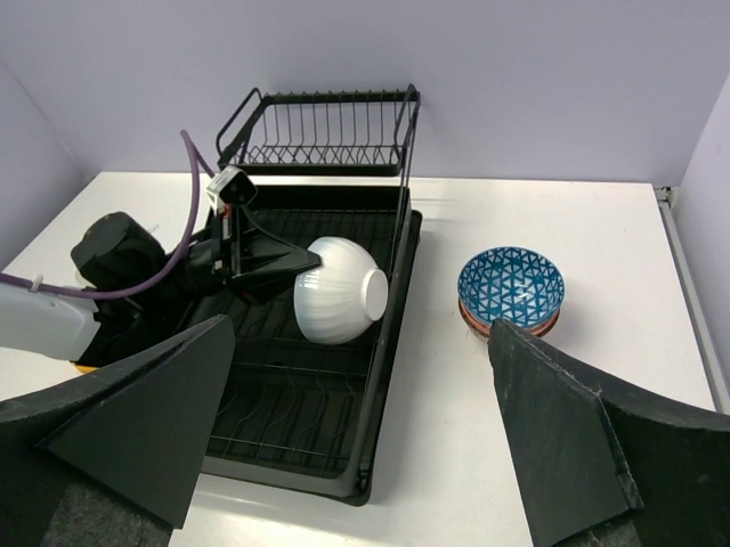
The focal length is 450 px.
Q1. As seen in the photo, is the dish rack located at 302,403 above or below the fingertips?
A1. Below

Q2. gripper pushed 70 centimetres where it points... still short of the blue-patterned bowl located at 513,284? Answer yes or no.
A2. No

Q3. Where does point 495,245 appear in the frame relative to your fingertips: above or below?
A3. Above

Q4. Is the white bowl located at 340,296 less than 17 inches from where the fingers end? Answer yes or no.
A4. Yes

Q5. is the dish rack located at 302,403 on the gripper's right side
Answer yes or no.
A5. No

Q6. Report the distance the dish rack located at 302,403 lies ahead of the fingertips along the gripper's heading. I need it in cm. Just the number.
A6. 13.3

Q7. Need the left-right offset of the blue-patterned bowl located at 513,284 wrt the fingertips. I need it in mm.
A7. right: 177

